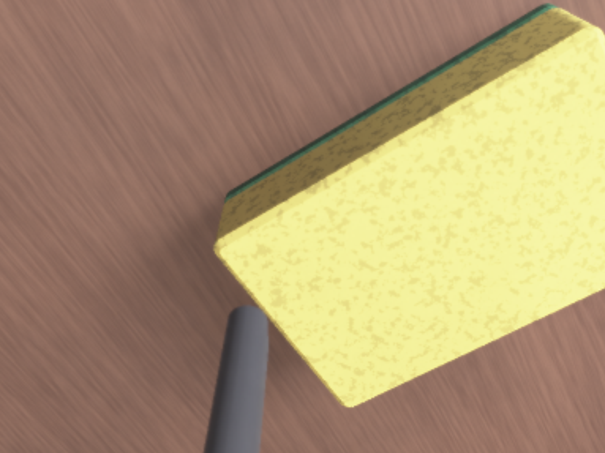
the surface at (559, 359) camera depth: 9.5 in
true distance the sponge at (454, 209) to the surface at (120, 340): 5.3 in
camera range to the sponge at (454, 209): 6.8 in
lens-to-surface at (321, 343) distance: 7.7 in
the surface at (307, 104) distance from lens: 7.6 in
the surface at (120, 340) to the surface at (27, 86) depth separation: 1.9 in
the surface at (529, 22) z-depth: 6.8 in
the surface at (234, 0) distance from lens: 7.0 in
